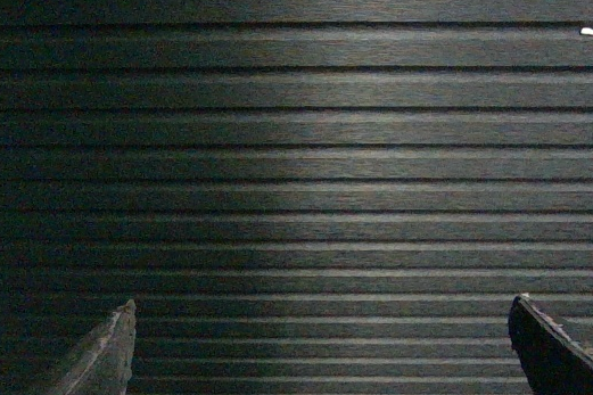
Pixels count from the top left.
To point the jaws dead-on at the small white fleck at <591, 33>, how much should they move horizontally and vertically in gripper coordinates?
Right by 15.8 centimeters / up by 3.1 centimeters.

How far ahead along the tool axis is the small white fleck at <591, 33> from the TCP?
~18.9 centimeters.

